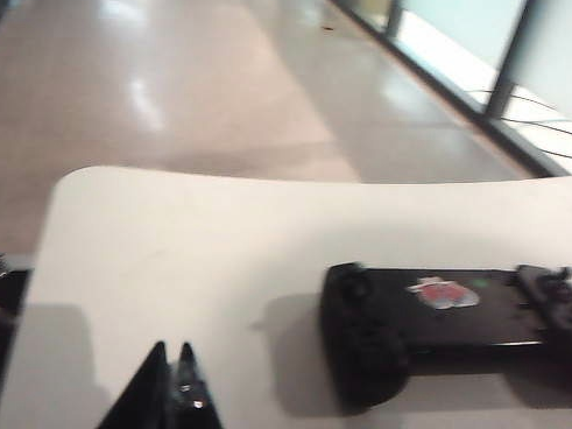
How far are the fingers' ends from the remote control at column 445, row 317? 36.6 centimeters
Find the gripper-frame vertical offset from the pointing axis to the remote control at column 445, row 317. 22.6 centimeters down
